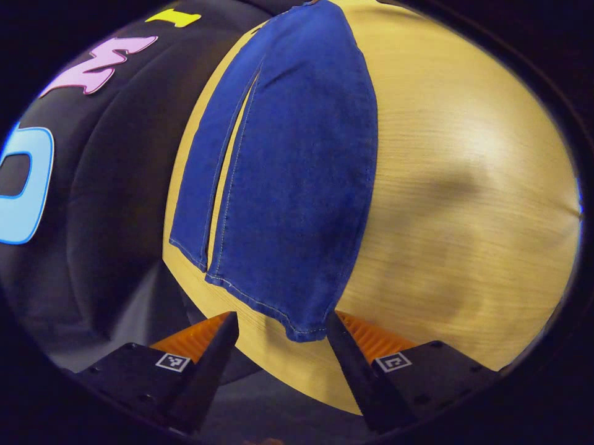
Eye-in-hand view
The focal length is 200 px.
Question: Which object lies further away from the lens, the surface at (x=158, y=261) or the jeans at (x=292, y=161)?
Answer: The surface at (x=158, y=261)

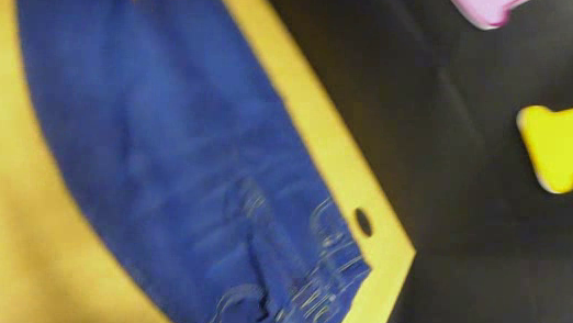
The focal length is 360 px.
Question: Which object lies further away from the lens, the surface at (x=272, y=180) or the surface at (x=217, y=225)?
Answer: The surface at (x=272, y=180)

